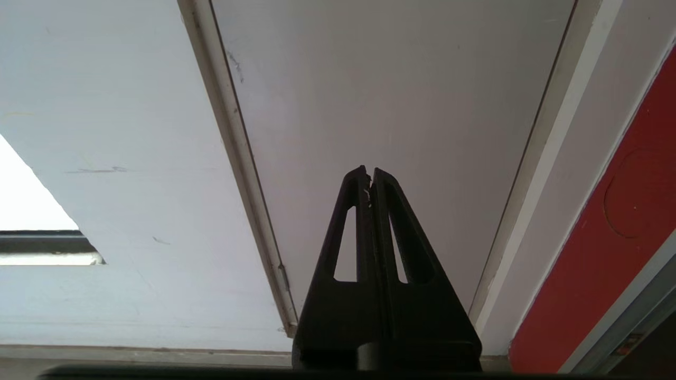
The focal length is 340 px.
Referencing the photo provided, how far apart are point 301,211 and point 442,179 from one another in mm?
300

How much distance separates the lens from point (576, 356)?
67.4cm

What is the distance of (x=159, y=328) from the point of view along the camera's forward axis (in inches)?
42.18

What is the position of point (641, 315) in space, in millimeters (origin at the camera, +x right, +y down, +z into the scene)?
(489, 197, 552)

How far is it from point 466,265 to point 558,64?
487 millimetres

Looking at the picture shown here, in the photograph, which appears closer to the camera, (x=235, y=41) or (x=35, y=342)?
(x=235, y=41)

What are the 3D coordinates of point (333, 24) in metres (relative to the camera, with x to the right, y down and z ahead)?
(-0.008, -0.247, 0.501)

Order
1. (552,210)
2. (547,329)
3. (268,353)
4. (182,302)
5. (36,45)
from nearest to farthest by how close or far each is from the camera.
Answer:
(36,45) → (552,210) → (547,329) → (182,302) → (268,353)

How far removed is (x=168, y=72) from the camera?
0.533 m

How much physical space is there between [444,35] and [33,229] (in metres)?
1.098

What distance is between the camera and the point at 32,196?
2.720ft

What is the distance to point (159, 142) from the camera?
616mm

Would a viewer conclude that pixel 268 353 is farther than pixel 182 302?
Yes

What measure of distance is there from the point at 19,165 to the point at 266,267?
599 millimetres

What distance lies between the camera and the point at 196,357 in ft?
3.796

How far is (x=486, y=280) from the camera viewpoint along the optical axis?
86.7 cm

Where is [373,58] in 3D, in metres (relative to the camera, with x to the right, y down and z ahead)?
(0.054, -0.208, 0.529)

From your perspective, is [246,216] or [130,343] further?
[130,343]

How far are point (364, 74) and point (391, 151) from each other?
15.3 centimetres

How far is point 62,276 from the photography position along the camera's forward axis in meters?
0.916

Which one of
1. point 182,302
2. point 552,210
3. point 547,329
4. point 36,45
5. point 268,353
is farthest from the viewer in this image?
point 268,353

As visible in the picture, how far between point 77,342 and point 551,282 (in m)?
1.468

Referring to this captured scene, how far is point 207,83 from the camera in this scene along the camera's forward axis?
1.792ft
